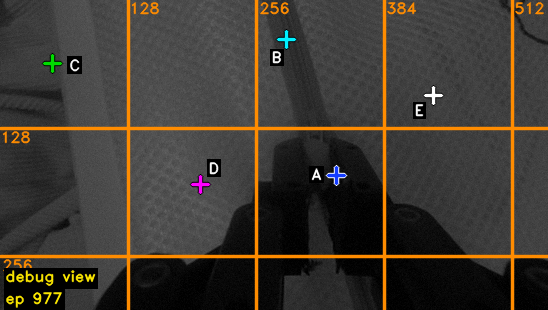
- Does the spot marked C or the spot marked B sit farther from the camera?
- The spot marked C.
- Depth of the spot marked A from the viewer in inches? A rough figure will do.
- 3 inches.
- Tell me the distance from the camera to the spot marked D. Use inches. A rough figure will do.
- 5 inches.
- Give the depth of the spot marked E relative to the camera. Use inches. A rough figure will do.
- 5 inches.
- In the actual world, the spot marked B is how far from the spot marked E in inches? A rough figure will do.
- 3 inches.
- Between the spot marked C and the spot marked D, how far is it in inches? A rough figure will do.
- 6 inches.
